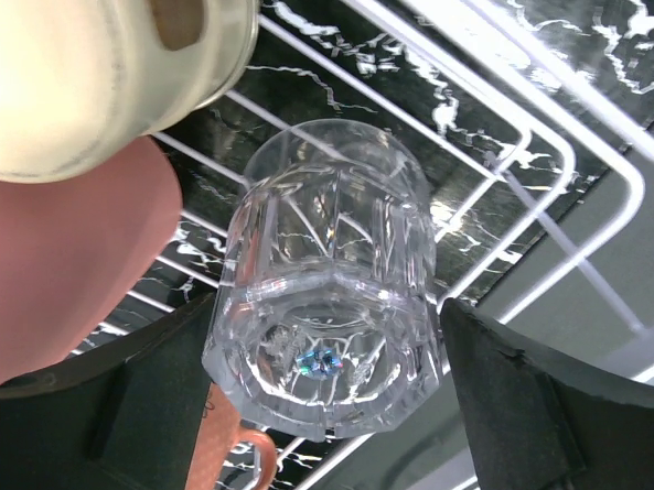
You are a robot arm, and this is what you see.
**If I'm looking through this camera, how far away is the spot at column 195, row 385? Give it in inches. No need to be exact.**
5 in

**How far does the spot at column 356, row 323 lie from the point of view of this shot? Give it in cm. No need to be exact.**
12 cm

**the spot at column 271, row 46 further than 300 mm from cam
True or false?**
false

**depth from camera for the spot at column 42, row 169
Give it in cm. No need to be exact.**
9 cm

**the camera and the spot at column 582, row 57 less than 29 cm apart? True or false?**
true

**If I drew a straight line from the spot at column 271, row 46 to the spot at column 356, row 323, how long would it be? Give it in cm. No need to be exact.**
12 cm

